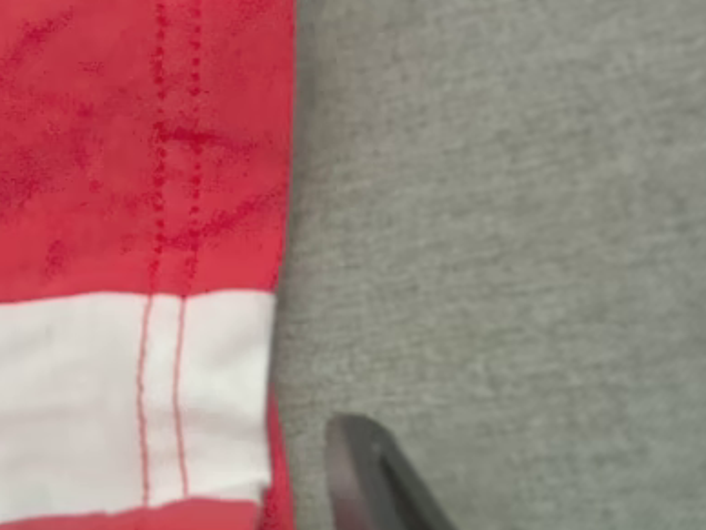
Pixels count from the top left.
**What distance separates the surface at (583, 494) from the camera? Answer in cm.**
It's 11.3 cm away.

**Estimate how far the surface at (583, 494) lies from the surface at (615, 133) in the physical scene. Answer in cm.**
It's about 5.1 cm.

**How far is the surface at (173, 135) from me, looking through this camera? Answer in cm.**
Approximately 12.9 cm.

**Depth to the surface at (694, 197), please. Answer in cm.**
The surface at (694, 197) sits about 13.1 cm away.

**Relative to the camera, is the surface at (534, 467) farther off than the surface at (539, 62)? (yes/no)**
no

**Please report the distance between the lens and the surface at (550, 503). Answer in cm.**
It's roughly 11.3 cm from the lens.

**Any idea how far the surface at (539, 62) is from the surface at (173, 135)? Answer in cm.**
Somewhere around 5.5 cm.

